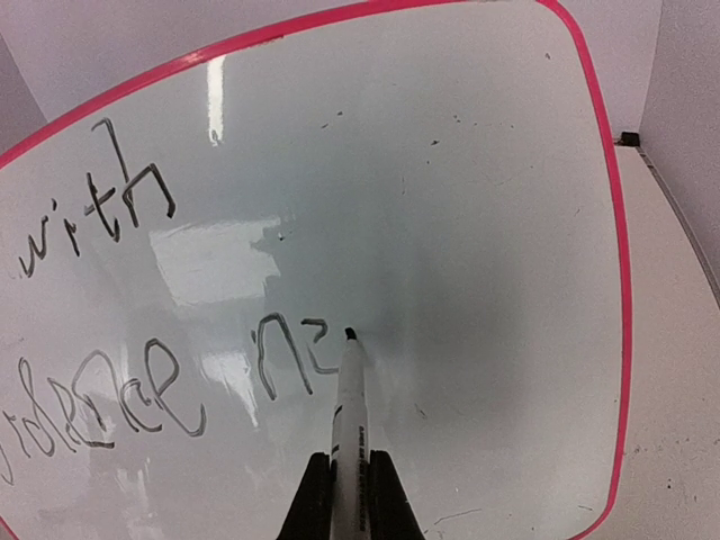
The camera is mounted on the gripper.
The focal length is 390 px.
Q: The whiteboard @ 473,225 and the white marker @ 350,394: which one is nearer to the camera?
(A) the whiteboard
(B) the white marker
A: B
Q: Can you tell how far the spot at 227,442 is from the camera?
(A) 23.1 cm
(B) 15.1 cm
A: B
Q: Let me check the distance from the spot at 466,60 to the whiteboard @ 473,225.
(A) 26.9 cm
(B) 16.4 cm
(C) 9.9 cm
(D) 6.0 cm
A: D
